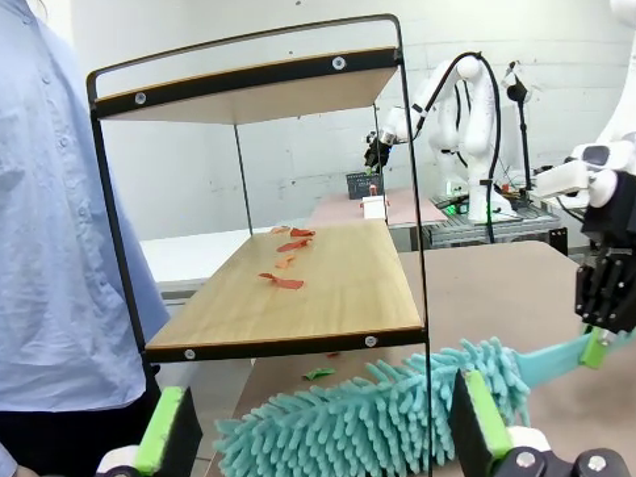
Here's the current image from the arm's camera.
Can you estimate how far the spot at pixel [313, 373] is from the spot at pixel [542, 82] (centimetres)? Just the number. 366
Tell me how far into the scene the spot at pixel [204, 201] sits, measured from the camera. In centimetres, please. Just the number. 331
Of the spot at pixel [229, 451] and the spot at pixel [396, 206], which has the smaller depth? spot at pixel [229, 451]
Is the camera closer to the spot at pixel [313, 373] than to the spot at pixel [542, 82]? Yep
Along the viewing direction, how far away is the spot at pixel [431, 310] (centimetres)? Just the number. 75
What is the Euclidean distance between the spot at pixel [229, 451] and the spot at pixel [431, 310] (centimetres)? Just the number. 46
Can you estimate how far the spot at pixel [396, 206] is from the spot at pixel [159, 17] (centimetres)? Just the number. 194
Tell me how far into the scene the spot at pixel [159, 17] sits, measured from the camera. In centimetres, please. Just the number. 274
